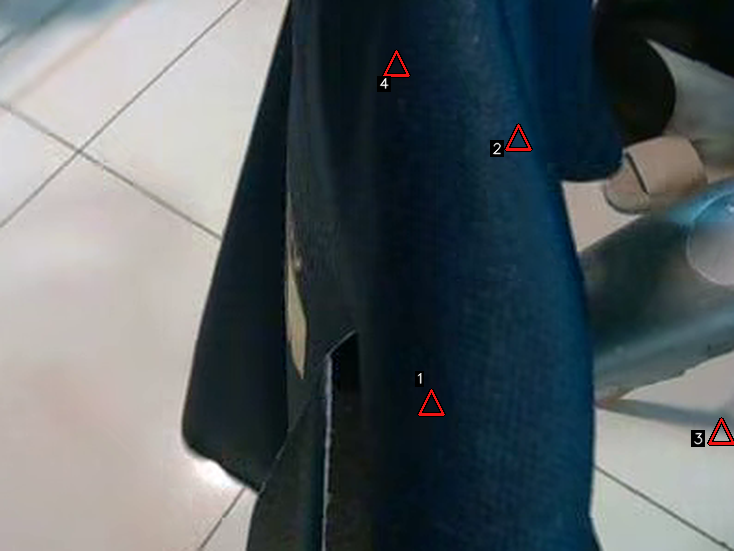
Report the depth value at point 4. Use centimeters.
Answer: 7.6 cm
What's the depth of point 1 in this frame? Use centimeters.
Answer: 6.8 cm
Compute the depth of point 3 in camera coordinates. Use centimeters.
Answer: 98.9 cm
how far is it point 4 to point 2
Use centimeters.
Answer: 1.5 cm
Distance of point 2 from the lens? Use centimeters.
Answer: 7.1 cm
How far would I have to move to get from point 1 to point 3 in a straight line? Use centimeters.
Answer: 104.5 cm
